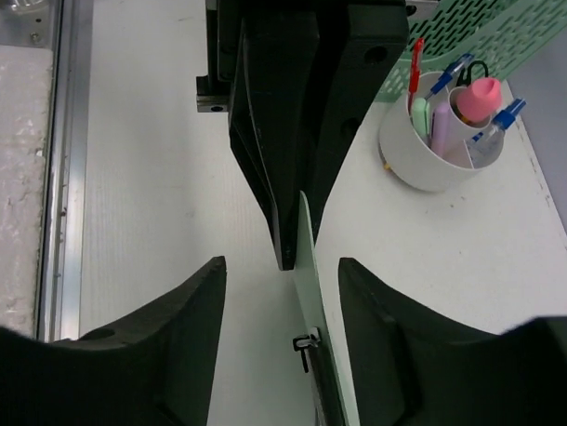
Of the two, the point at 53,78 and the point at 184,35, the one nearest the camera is the point at 53,78.
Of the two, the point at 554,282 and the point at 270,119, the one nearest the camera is the point at 270,119.
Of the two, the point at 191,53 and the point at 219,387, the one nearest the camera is the point at 219,387.
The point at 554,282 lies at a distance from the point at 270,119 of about 58.7 cm.
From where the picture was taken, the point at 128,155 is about 43.6 cm away.
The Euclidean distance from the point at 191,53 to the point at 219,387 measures 42.9 cm.
